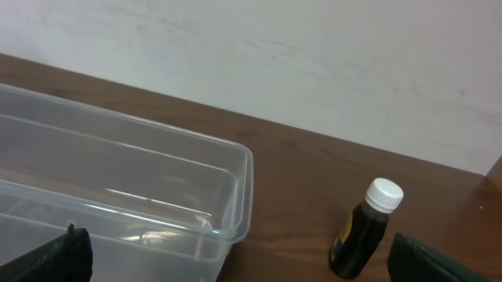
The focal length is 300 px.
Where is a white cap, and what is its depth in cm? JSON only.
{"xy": [385, 192], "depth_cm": 27.8}
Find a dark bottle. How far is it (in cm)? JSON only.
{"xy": [358, 238], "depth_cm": 29.6}
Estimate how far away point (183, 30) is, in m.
0.54
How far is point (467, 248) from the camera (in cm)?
42.2
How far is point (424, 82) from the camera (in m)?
0.57
